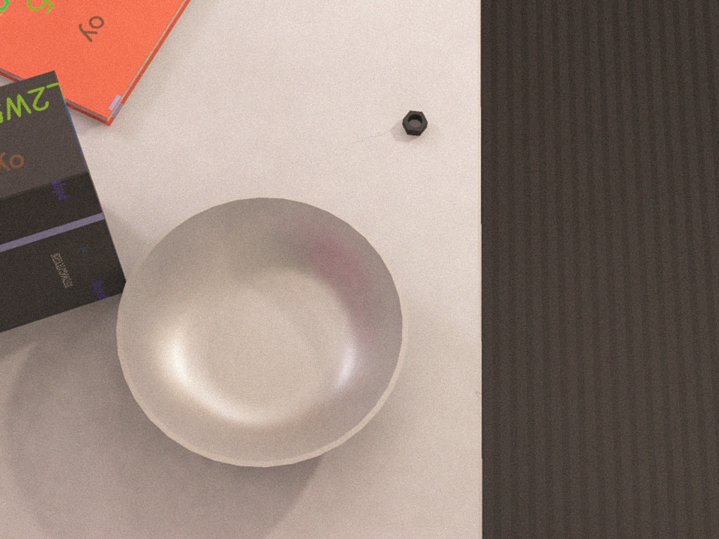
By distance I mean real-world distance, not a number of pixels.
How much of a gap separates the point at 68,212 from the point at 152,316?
0.10 m

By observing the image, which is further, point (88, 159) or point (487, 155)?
point (487, 155)

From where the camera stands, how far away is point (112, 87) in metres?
0.86

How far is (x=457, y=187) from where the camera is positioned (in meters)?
0.85

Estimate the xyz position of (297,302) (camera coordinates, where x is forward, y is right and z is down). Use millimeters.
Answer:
(817, -34, 18)

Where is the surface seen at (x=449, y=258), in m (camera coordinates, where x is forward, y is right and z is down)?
(0.833, 0.051, -0.006)

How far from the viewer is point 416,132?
85.8 centimetres

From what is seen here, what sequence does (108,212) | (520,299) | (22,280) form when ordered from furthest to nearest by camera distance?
1. (520,299)
2. (108,212)
3. (22,280)

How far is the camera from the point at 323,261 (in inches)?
32.11

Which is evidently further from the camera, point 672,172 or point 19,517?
point 672,172

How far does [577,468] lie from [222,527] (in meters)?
0.74

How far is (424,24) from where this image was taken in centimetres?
89.1

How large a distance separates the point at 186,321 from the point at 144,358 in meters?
0.04

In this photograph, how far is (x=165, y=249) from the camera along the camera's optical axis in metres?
0.80

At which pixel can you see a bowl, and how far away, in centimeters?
[262, 329], 81.1 centimeters

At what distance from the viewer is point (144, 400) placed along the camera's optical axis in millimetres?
759

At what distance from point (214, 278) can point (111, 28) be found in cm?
17.2

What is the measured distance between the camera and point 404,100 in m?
0.87
